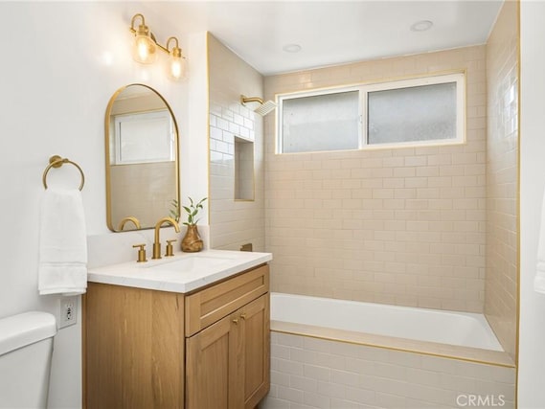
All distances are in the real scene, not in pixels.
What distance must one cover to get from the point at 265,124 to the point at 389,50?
3.99ft

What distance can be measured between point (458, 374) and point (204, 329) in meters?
1.36

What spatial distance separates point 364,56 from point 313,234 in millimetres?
1553

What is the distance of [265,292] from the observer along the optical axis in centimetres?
205

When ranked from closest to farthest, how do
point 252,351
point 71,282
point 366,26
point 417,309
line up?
1. point 71,282
2. point 252,351
3. point 366,26
4. point 417,309

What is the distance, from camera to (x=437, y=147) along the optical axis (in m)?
2.63

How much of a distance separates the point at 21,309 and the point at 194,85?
1.68m

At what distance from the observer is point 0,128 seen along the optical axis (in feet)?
4.36

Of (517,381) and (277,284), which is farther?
(277,284)

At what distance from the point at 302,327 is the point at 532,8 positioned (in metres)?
2.10

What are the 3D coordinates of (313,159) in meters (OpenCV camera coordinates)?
(0.37, -0.40, 3.04)

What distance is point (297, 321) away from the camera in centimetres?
300

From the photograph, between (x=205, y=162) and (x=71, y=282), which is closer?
(x=71, y=282)

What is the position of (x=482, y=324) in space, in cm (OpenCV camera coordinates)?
(149, 85, 237)

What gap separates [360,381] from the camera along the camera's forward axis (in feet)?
6.37

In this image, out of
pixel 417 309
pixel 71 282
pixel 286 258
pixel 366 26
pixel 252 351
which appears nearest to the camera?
pixel 71 282

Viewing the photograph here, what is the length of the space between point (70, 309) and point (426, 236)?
2.43 metres

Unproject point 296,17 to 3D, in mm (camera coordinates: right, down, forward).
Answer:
(154, -1187, 2157)

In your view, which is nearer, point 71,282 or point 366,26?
point 71,282

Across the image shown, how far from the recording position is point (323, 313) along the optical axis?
2.94m

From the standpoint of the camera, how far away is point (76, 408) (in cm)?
158

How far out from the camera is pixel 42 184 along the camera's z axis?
4.85 ft

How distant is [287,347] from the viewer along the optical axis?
82.3 inches
